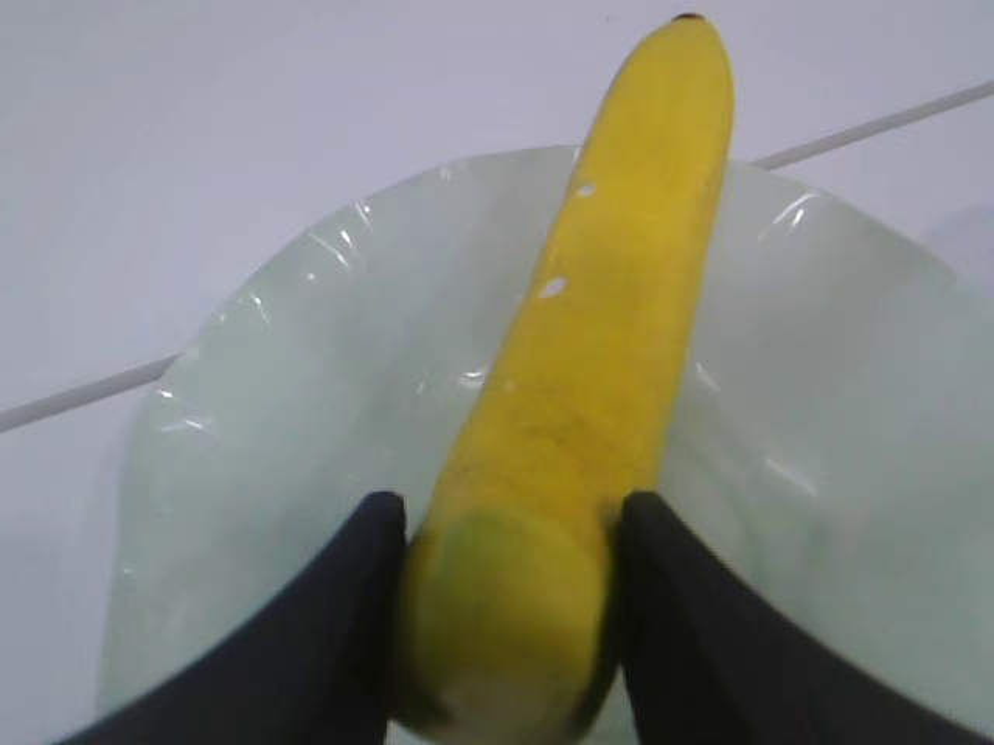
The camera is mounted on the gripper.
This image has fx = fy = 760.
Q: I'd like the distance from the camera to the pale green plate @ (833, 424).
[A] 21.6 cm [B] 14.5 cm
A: A
